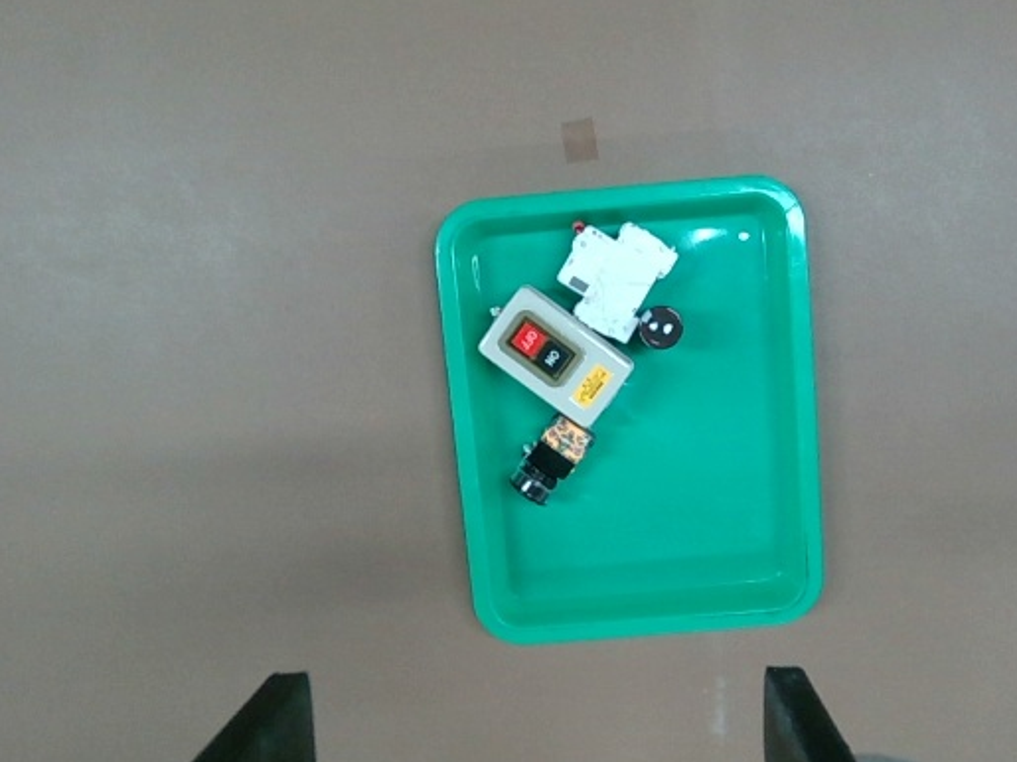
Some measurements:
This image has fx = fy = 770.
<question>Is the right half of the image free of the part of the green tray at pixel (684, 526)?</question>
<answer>no</answer>
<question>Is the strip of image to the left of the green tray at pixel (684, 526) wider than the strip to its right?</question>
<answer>yes</answer>
